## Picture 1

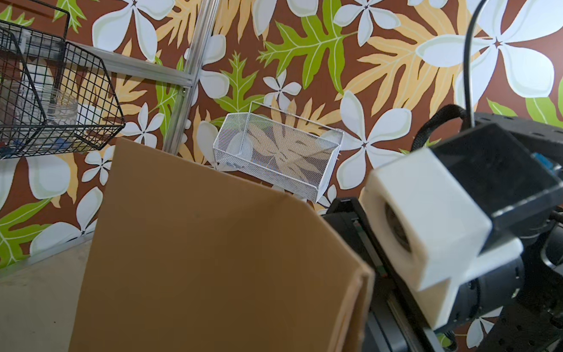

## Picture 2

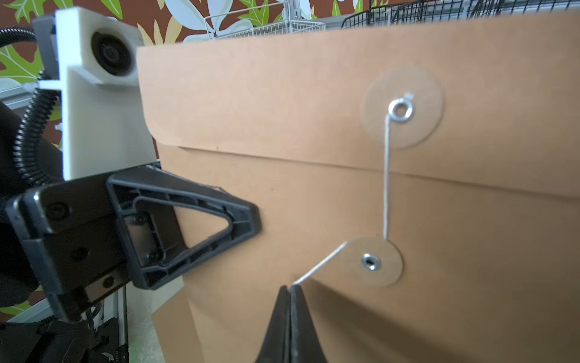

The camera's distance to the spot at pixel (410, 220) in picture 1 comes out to 0.085 m.
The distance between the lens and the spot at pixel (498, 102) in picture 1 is 0.576 m.
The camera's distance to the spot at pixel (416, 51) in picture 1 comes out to 0.602 m.
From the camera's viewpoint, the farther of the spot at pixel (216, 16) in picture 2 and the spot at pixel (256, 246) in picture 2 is the spot at pixel (216, 16) in picture 2.
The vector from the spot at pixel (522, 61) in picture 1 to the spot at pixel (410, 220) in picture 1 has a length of 0.671 m.
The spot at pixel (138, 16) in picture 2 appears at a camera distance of 0.436 m.
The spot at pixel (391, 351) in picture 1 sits 0.127 m from the camera.
